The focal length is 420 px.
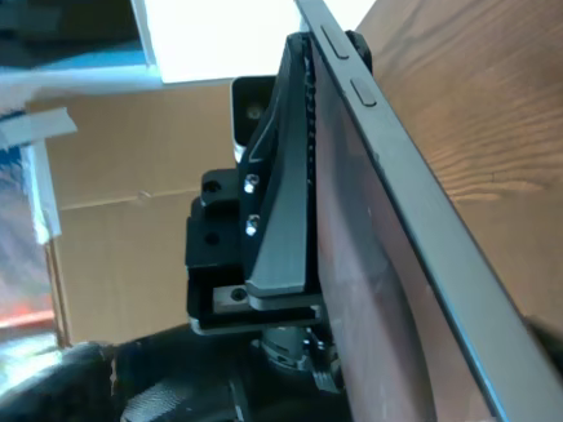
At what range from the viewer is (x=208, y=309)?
164 mm

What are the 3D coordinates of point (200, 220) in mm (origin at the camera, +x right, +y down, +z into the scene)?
(-34, 4, 179)

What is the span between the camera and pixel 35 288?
0.773 m

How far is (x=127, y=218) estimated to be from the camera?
31.63 inches

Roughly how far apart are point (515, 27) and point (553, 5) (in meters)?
0.043

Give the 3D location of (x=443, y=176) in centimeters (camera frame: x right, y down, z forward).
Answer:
(21.9, -4.7, 55.9)

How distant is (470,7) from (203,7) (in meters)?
0.386

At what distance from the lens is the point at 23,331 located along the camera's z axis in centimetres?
76.7

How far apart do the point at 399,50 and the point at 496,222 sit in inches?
11.76

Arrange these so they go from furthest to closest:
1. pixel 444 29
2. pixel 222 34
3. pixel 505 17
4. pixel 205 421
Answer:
pixel 222 34, pixel 444 29, pixel 505 17, pixel 205 421

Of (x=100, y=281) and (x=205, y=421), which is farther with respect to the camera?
(x=100, y=281)

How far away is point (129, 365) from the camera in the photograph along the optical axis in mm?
205

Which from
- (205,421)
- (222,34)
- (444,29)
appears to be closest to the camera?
(205,421)

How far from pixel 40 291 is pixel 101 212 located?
17.7 centimetres

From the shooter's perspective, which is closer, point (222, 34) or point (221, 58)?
point (222, 34)

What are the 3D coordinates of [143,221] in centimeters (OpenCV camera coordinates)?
(-26.1, 2.0, 80.7)

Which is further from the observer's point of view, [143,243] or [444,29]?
[143,243]

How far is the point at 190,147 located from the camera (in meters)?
0.830

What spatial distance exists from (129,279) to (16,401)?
775 mm

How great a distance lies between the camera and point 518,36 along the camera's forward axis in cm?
40.4

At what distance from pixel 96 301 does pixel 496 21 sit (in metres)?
0.766

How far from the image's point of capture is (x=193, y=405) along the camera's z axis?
19.9 cm

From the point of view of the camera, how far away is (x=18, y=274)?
0.768 m
